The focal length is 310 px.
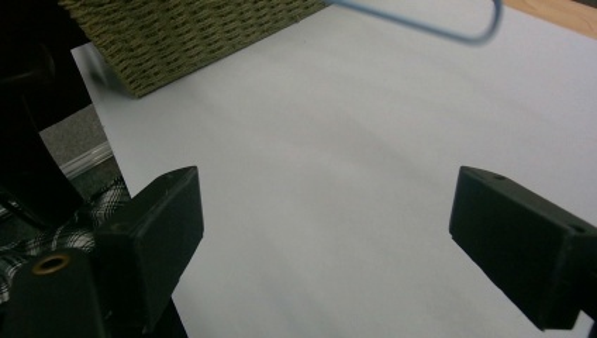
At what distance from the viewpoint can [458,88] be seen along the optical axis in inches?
12.78

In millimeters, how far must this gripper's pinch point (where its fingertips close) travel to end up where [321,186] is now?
166

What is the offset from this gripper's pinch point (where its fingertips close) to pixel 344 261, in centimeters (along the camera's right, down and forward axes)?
(2.7, 6.5, 12.6)

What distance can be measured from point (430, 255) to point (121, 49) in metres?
0.367

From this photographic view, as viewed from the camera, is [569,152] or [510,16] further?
[510,16]

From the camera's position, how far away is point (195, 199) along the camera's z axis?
0.091 m

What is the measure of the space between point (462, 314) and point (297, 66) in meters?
0.301

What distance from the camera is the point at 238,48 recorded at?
1.319 feet

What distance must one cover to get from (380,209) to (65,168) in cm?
130.2

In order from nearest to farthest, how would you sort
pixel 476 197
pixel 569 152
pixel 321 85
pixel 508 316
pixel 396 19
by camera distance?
pixel 476 197 → pixel 508 316 → pixel 569 152 → pixel 321 85 → pixel 396 19

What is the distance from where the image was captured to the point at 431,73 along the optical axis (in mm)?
341

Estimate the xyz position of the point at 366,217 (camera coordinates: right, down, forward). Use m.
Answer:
(0.057, 0.041, 0.256)

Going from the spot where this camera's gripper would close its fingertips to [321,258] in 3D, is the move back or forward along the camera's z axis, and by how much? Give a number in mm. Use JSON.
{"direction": "forward", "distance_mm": 129}

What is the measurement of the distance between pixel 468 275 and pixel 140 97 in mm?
389

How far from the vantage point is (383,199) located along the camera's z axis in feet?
0.864

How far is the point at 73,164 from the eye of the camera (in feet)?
3.799

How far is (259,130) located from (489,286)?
24.1 centimetres

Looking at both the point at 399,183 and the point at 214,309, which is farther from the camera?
the point at 399,183

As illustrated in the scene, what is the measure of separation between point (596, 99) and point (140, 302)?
409 mm

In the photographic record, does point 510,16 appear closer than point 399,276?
No

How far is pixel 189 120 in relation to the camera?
34.5cm

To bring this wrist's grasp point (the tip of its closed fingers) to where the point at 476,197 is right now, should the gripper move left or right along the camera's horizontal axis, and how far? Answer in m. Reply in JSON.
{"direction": "right", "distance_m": 0.042}

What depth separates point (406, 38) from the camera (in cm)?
37.9

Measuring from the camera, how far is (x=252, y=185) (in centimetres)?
28.7

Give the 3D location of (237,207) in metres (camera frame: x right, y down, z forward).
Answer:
(-0.055, 0.035, 0.276)

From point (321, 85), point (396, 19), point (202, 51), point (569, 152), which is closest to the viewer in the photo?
point (569, 152)

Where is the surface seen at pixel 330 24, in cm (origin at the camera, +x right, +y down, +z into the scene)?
(4.4, -19.5, 41.4)
